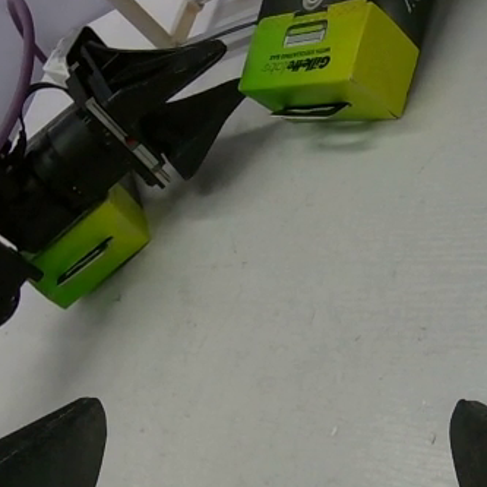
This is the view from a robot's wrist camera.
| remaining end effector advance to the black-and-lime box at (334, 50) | 25.4 centimeters |
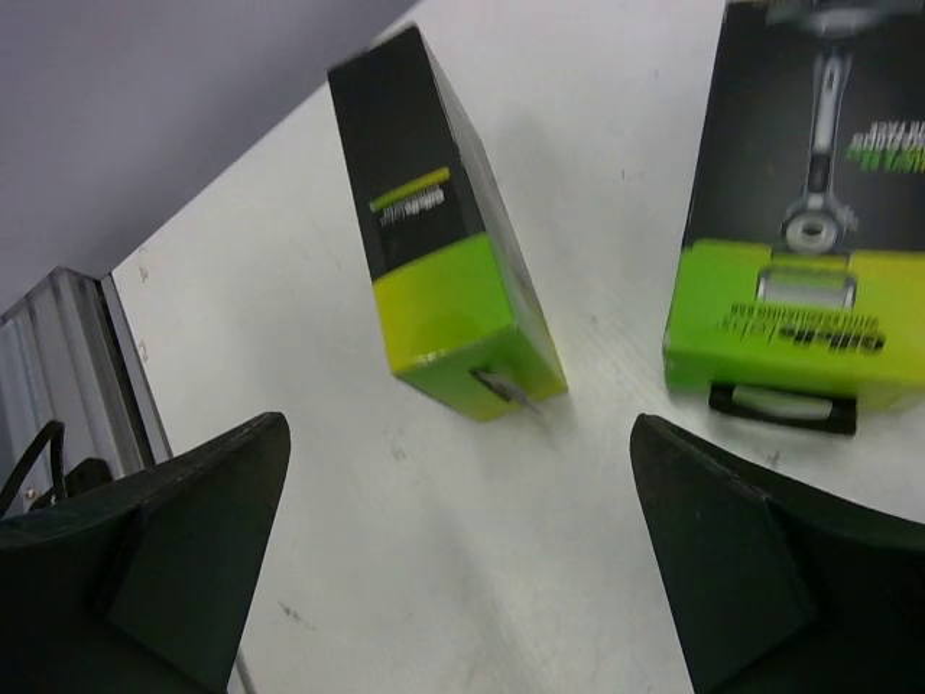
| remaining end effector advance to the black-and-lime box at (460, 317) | 6.9 centimeters |
